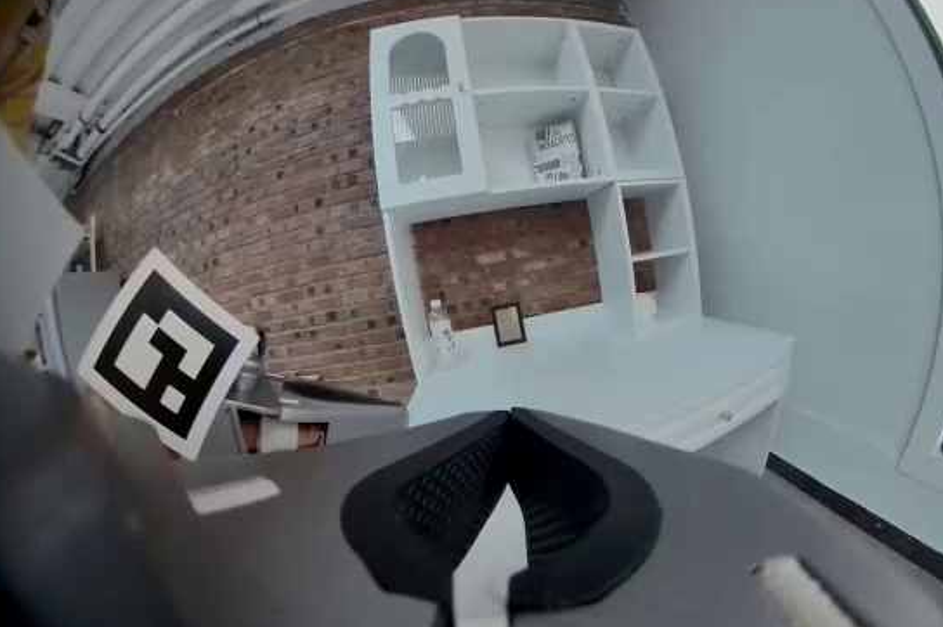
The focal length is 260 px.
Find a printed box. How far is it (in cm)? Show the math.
Position in the image: (553, 153)
Opposite edges: (533, 156), (578, 148)
Apparent size = √((578 − 533)² + (156 − 148)²) = 46 px
Physical size ≈ 16.4 cm
Distance = focal length × physical size ÷ apparent size = 260 × 16.4 ÷ 46 = 92.7 cm
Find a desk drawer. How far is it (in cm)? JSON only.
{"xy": [732, 413], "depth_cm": 43.0}
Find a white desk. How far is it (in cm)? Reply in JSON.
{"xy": [645, 364], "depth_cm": 60.5}
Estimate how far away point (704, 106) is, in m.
0.801
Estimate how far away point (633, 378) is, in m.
0.553
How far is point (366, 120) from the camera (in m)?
0.917
